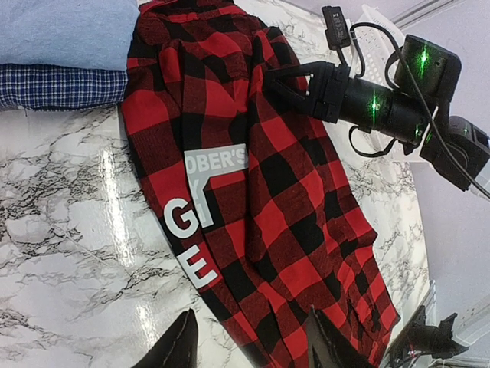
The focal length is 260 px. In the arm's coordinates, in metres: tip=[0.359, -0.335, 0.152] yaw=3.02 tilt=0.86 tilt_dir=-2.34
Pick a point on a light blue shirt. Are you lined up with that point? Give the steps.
Light blue shirt: pixel (69, 31)
Where the gripper would land if lowered straight down: (160, 280)
Offset right in the picture ≈ -0.103 m
Offset up in the picture ≈ 0.165 m
Picture right, in the arm's axes = (cos(yaw), sin(yaw)) = (cos(3.02), sin(3.02)) = (-0.993, 0.121)
Picture up, in the arm's axes = (-sin(yaw), cos(yaw)) = (-0.121, -0.993)
Move = offset right * picture right + offset up * picture up = -0.103 * (-0.993, 0.121) + 0.165 * (-0.121, -0.993) = (0.082, -0.176) m
Goal = tip + move = (0.359, -0.335) + (0.082, -0.176) = (0.441, -0.511) m
Distance to move = sqrt(0.082^2 + (-0.176)^2) = 0.194 m
Lined up (within 0.02 m)? 0.194 >= 0.02, so no
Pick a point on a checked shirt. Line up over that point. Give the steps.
Checked shirt: pixel (61, 84)
Where the gripper would land if lowered straight down: (160, 280)
Offset right in the picture ≈ -0.101 m
Offset up in the picture ≈ 0.141 m
Picture right, in the arm's axes = (cos(yaw), sin(yaw)) = (cos(3.02), sin(3.02)) = (-0.993, 0.121)
Picture up, in the arm's axes = (-sin(yaw), cos(yaw)) = (-0.121, -0.993)
Move = offset right * picture right + offset up * picture up = -0.101 * (-0.993, 0.121) + 0.141 * (-0.121, -0.993) = (0.083, -0.152) m
Goal = tip + move = (0.359, -0.335) + (0.083, -0.152) = (0.442, -0.487) m
Distance to move = sqrt(0.083^2 + (-0.152)^2) = 0.173 m
Lined up before moving (within 0.02 m)? 0.173 >= 0.02, so no
